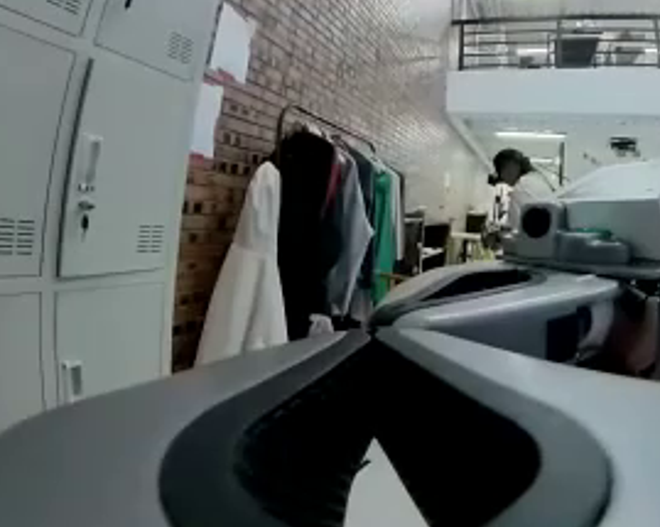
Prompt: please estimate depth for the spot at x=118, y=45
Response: 61.5 cm

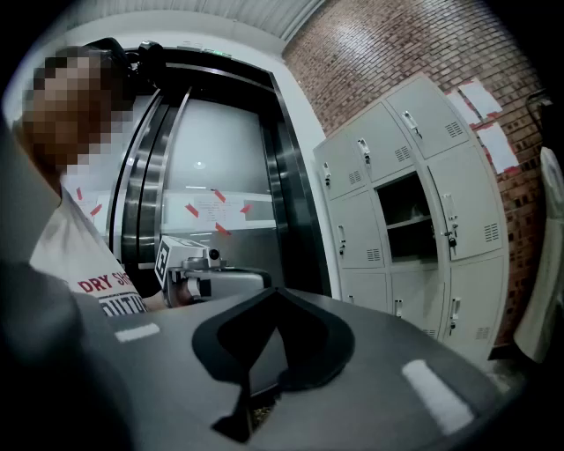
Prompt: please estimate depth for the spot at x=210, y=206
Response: 70.2 cm

